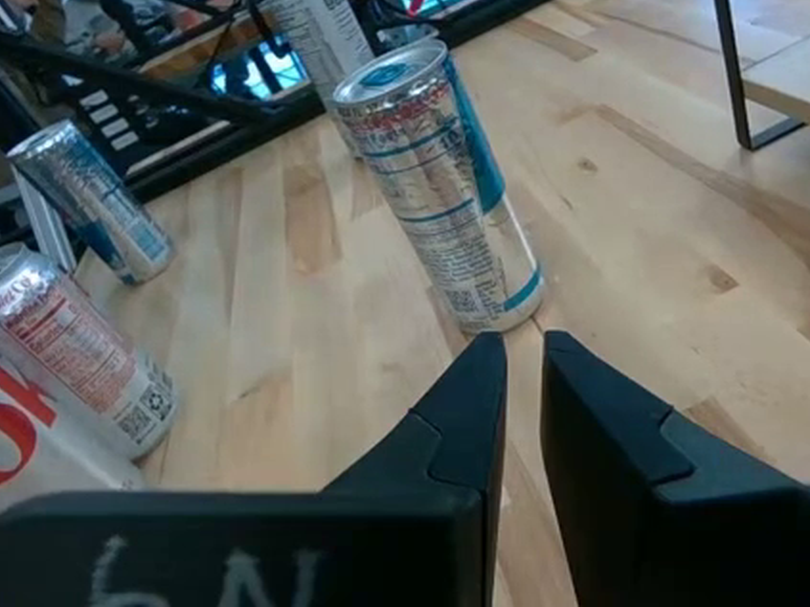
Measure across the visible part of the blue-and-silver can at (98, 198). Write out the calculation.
Real size ≈ 5.3 cm
Endpoints: (69, 225), (120, 179)
Apparent size = √((120 - 69)² + (225 - 179)²) = 69 px
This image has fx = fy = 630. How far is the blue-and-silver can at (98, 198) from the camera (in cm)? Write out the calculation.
Depth = focal length × real size / apparent size = 630 × 5.3 / 69 = 48.4 cm
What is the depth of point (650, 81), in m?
0.434
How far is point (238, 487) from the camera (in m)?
0.281
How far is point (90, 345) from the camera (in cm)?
29.3
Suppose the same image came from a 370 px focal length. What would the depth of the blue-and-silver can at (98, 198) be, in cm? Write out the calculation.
Depth = focal length × real size / apparent size = 370 × 5.3 / 69 = 28.4 cm
